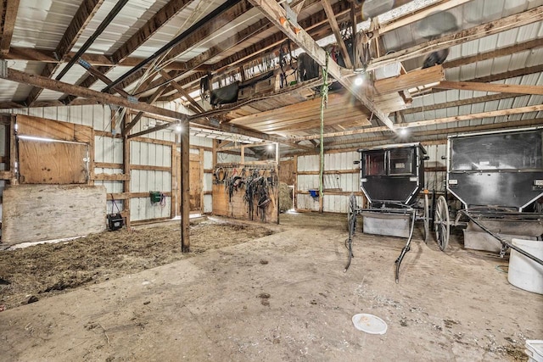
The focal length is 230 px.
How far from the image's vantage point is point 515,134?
4219 millimetres

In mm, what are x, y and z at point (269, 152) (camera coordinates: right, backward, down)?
(-104, -11062, -1417)

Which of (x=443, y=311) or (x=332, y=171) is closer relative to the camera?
(x=443, y=311)

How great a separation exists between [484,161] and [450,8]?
10.7 ft

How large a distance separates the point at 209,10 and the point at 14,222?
5377mm

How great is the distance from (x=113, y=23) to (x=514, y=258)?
17.7 ft

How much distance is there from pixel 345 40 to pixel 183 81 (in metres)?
3.26

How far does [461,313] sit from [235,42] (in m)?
3.80

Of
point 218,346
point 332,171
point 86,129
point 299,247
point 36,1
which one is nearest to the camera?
point 218,346

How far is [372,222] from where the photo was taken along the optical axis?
5348 mm

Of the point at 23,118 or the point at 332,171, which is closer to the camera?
the point at 23,118

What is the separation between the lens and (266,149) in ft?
36.1

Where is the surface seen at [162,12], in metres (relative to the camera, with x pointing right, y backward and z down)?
(-1.14, -2.35, -1.76)

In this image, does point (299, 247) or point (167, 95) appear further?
point (167, 95)

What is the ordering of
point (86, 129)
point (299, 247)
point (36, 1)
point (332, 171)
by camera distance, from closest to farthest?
point (36, 1) → point (299, 247) → point (86, 129) → point (332, 171)

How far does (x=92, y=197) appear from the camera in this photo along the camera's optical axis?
539 cm

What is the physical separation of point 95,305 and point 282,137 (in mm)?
5424

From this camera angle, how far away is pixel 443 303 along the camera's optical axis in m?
2.26

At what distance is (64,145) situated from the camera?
524 centimetres

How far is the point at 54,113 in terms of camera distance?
518 cm

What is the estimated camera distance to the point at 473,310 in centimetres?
213

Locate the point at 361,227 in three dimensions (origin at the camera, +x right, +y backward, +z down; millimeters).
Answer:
(2529, -6363, 1318)

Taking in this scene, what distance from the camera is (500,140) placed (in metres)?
4.32
